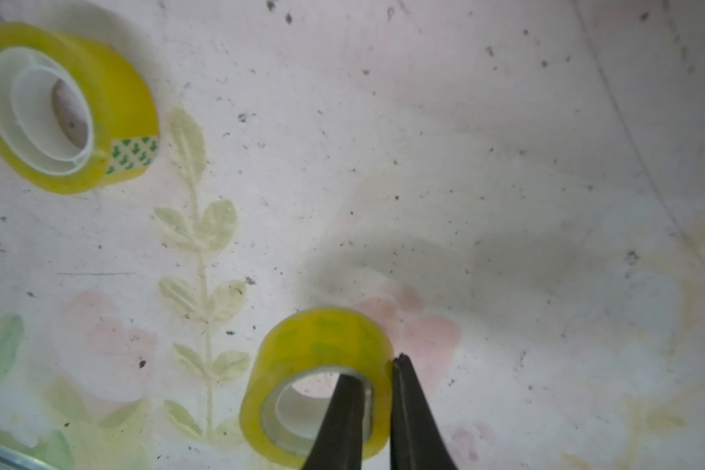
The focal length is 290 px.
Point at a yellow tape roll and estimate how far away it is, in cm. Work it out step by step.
Pixel: (66, 165)
Endpoints: (43, 188), (80, 37)
Apparent size = sqrt((80 - 43)^2 + (188 - 37)^2) = 155 px
True size: about 4.9 cm
Depth = focal length * true size / apparent size = 290 * 4.9 / 155 = 9.2 cm
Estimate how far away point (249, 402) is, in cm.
8.0
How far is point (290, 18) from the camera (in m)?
0.089
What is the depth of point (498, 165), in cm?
9.5
